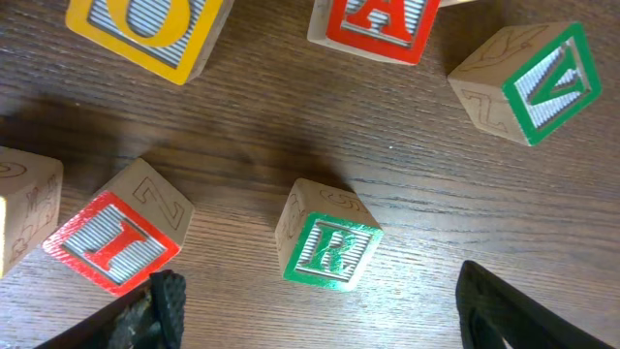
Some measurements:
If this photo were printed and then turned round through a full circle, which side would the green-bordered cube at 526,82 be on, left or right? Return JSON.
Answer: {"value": "right"}
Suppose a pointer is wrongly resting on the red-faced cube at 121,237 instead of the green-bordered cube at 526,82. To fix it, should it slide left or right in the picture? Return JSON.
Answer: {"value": "right"}
